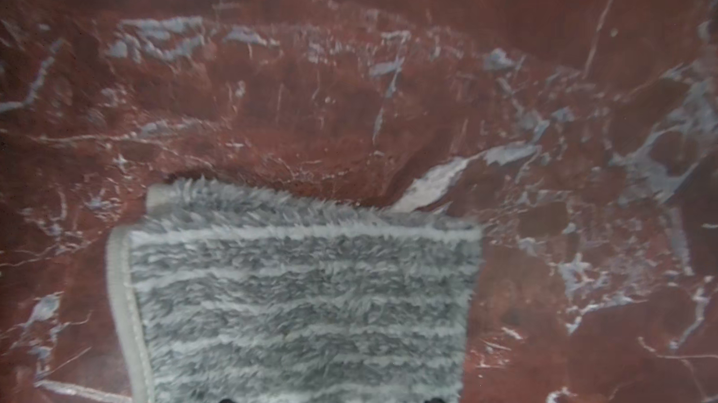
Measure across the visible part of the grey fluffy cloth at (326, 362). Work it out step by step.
Physical size ≈ 14.5 cm
Edges: (117, 331), (461, 382)
Apparent size = √((461 - 117)² + (382 - 331)²) = 348 px
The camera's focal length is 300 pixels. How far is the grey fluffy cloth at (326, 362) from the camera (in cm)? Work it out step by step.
Depth = focal length · physical size / apparent size = 300 · 14.5 / 348 = 12.5 cm
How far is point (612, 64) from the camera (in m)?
0.114
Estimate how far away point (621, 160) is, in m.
0.121
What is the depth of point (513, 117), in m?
0.116
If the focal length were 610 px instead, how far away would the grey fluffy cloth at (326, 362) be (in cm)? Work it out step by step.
Depth = focal length · physical size / apparent size = 610 · 14.5 / 348 = 25.4 cm
